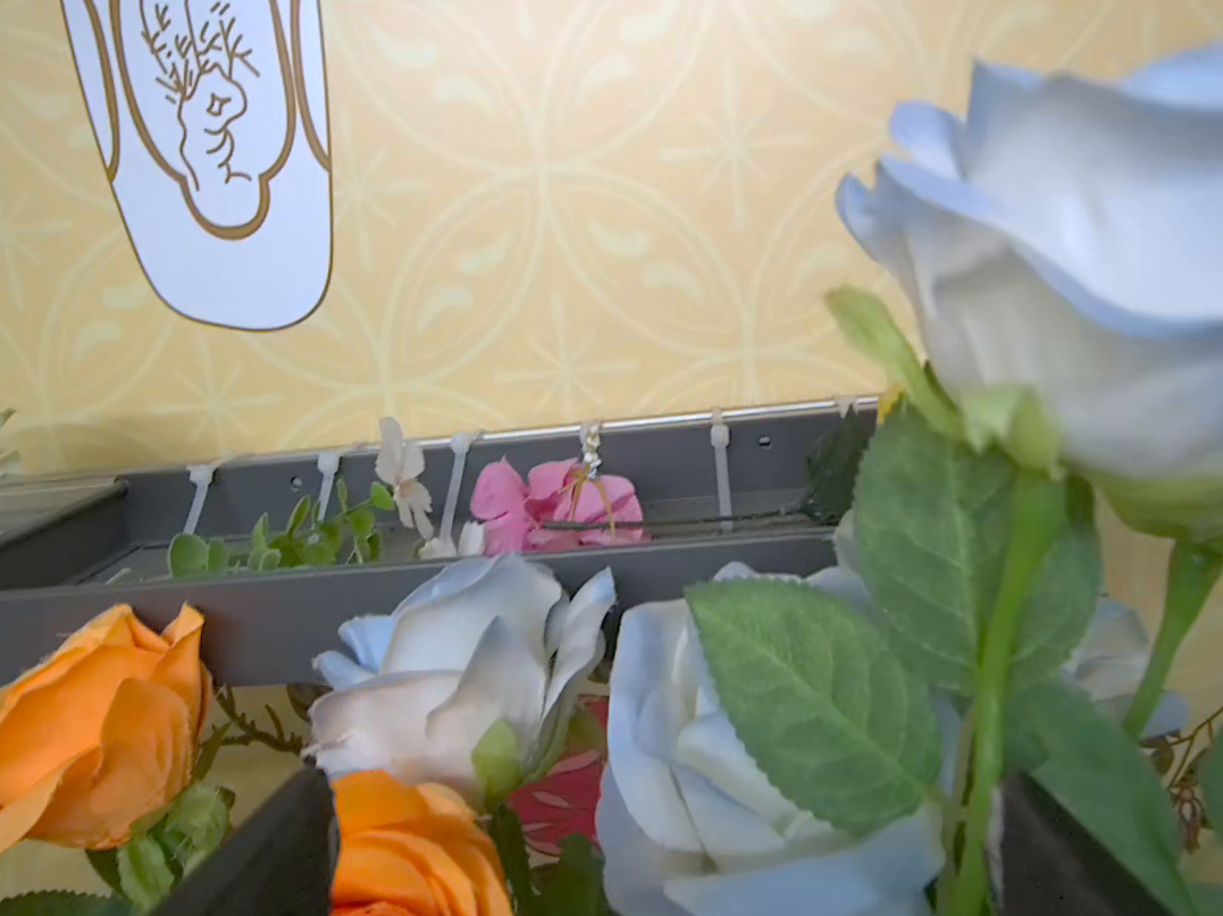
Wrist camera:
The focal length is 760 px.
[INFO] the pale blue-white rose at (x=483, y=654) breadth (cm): 5.5
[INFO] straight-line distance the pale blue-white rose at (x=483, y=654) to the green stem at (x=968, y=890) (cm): 12.0
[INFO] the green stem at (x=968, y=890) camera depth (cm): 8.0
